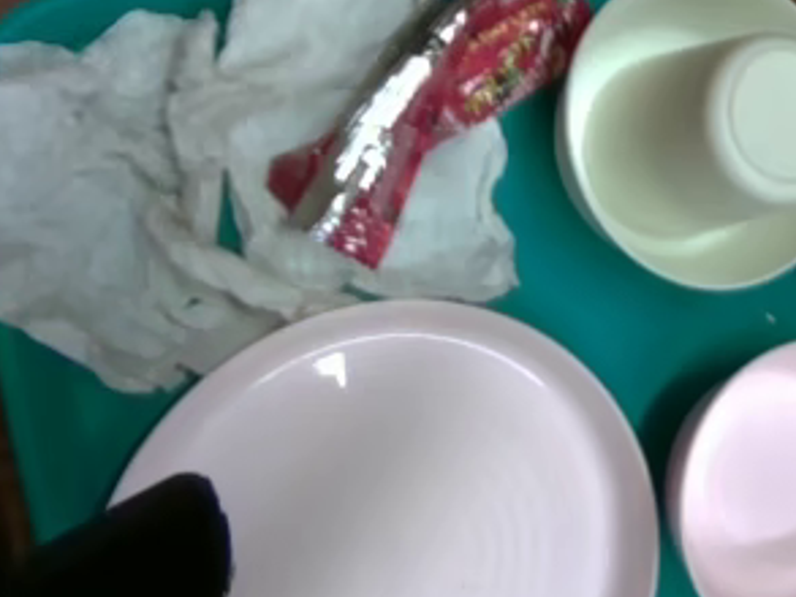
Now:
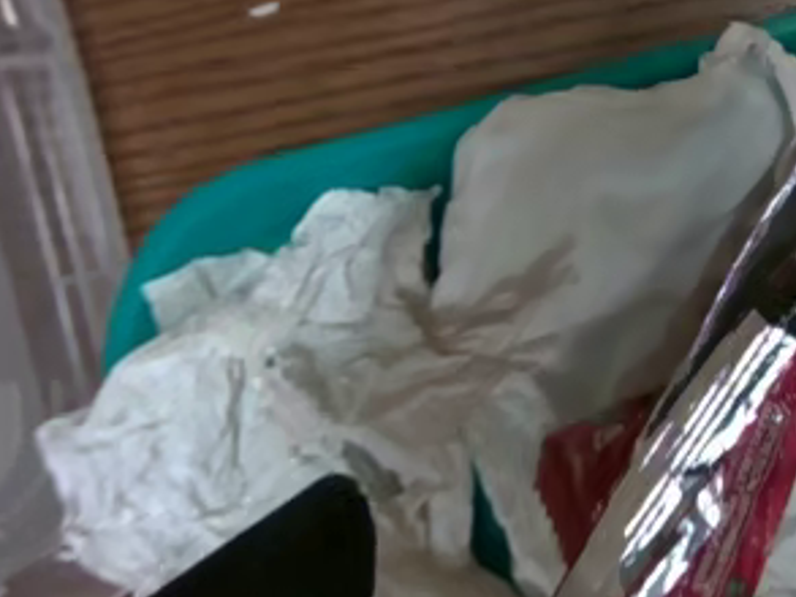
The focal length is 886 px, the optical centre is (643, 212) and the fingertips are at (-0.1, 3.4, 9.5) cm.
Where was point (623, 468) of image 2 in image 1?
[326, 154]
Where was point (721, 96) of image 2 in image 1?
out of view
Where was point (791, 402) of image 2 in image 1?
[417, 128]
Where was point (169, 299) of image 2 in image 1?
[9, 60]
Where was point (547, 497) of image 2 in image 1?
[274, 190]
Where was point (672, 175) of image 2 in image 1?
[357, 14]
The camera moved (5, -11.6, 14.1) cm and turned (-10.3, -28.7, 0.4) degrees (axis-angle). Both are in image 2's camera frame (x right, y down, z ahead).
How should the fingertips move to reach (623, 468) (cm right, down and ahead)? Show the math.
Match in image 1: (326, 154)
Lens distortion: small
With the camera's turn undone = (326, 154) rotated by (10.3, 28.7, -0.4) degrees = (782, -6)
Shift in y = -6 − 468 = -474 px
Pixels from centre = -6 − 212 = -218 px
Depth = (focal length × move down − pixels from centre × move ahead) / shift = (886 × (-11.6) − (-218) × 14.1) / (-474) = (-10277.6 − (-3073.8)) / (-474) = -7203.8 / (-474) = 15.2 cm
Right of the camera = (x − centre x) × depth / focal length = (623 − 643) × 15.2 / 886 = -0.3 cm
Down from the camera = (y − centre y) × depth / focal length = (468 − 212) × 15.2 / 886 = 4.4 cm
From the fingertips = (right, down, depth) − fingertips = (-0.3, 4.4, 15.2) − (-0.1, 3.4, 9.5) = (-0.2, 1.0, 5.7) cm
Between the fingers? no
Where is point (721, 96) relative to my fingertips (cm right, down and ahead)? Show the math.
Match in image 1: out of view, so can't triangulate
Depth by eye ≈ 14.9 cm
Right of the camera = (x − centre x) × depth / focal length = (721 − 643) × 14.9 / 886 = 1.3 cm
Down from the camera = (y − centre y) × depth / focal length = (96 − 212) × 14.9 / 886 = -2.0 cm
From the fingertips = (right, down, depth) − fingertips = (1.3, -2.0, 14.9) − (-0.1, 3.4, 9.5) = (1.4, -5.4, 5.4) cm
Between the fingers? no
